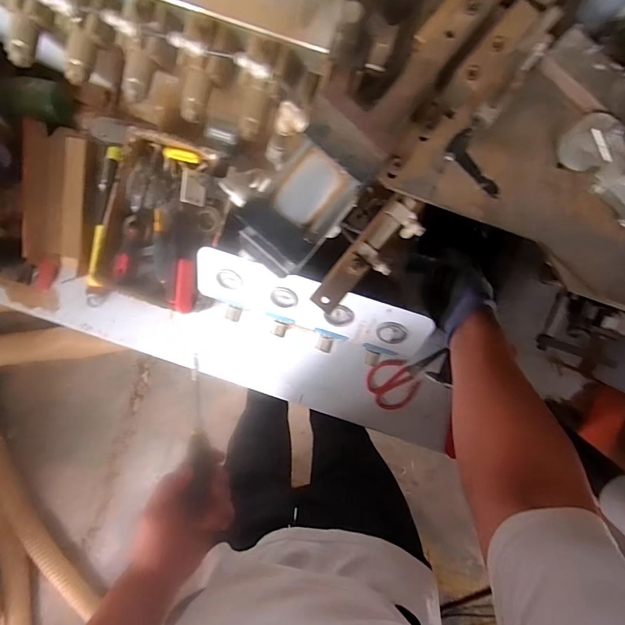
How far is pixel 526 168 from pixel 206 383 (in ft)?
4.03

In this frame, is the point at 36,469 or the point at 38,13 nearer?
the point at 38,13

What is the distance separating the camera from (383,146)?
1.104ft

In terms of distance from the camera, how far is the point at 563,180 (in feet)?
1.34

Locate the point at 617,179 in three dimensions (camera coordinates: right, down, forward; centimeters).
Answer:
(28.0, -12.2, 36.2)

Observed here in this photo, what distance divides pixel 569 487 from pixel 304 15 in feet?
1.69

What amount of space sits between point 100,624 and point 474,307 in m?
0.56

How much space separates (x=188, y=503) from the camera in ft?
1.49

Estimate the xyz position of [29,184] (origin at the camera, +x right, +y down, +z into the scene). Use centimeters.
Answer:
(-53.3, -24.2, 73.6)

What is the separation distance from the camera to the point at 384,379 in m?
0.77

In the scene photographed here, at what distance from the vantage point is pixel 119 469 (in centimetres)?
154.2

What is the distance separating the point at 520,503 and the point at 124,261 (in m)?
0.69

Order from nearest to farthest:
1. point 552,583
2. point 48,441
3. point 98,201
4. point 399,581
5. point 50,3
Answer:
point 552,583, point 50,3, point 399,581, point 98,201, point 48,441

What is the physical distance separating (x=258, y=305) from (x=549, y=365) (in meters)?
0.57

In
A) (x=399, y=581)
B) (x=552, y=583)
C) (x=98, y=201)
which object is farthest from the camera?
(x=98, y=201)

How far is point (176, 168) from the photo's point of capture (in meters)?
0.71

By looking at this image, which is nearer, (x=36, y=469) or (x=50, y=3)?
(x=50, y=3)

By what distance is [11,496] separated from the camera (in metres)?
1.59

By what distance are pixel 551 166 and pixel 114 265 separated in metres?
0.68

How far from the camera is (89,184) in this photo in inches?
28.61

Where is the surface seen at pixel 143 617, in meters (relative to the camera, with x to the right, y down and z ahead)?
(-0.174, 0.313, 0.405)

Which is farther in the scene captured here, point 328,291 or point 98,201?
point 98,201

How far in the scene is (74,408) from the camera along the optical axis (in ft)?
4.95
